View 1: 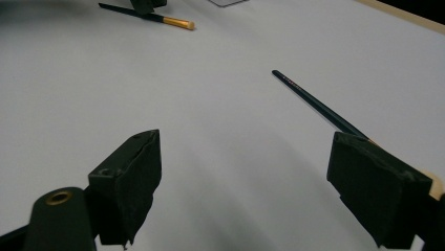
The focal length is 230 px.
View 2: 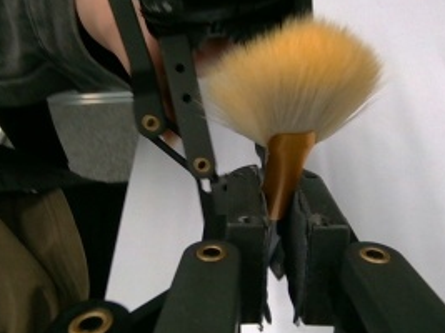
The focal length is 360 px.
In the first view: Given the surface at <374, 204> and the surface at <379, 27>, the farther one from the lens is the surface at <379, 27>.
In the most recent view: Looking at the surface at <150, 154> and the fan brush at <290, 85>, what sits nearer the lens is the fan brush at <290, 85>.
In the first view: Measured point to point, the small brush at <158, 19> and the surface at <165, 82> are 12.5 cm apart.
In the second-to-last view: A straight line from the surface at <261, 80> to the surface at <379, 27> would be 20.4 cm long.
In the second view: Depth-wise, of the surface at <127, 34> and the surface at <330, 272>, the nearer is the surface at <330, 272>.
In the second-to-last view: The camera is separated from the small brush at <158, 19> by 30.0 cm.
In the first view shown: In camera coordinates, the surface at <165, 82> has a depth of 22.6 cm.
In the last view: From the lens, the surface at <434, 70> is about 31.2 cm away.
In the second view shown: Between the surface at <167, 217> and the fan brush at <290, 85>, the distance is 20.9 cm.
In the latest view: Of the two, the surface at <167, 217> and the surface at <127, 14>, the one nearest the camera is the surface at <127, 14>.
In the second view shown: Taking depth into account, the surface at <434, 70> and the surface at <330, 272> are 30.7 cm apart.
